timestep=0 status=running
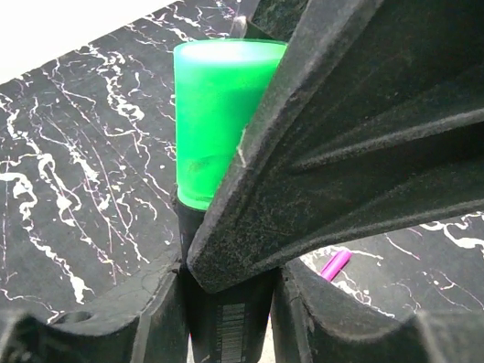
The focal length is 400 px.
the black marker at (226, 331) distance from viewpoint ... 11 cm.
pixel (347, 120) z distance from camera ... 7 cm.
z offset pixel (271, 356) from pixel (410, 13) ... 29 cm.
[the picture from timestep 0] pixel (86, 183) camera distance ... 47 cm.
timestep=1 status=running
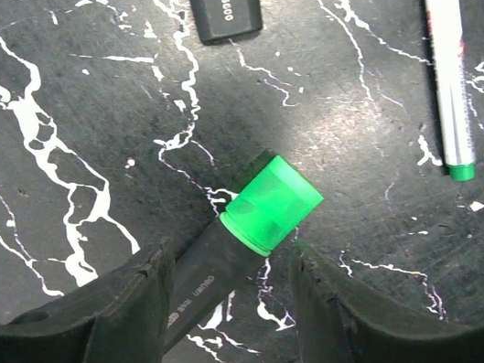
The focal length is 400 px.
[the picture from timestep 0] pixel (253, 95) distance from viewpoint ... 8 cm.
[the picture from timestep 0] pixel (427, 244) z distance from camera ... 42 cm.
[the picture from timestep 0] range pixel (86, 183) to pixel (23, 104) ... 18 cm.
